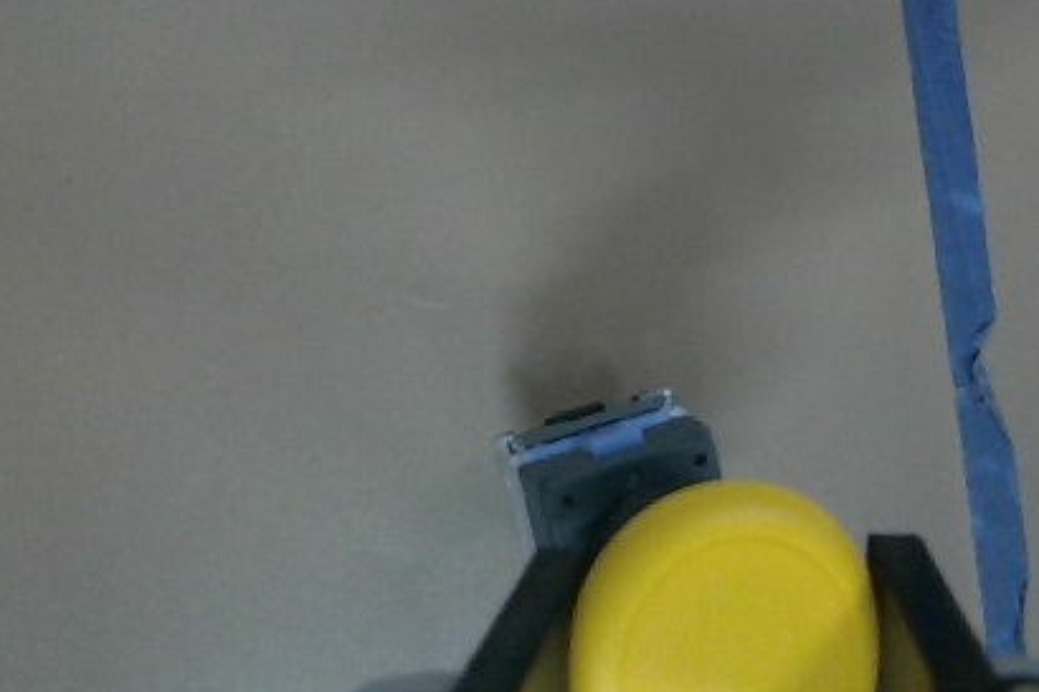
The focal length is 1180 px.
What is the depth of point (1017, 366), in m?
0.22
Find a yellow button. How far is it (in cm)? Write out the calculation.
Location: (723, 645)
Opposite edges: (573, 638), (875, 638)
Apparent span = 875 − 573 = 302 px
Real span ≈ 3.6 cm
Distance from the camera = focal length × real span / apparent span = 1180 × 3.6 / 302 = 14.1 cm
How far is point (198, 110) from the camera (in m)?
0.21
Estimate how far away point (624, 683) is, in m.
0.14
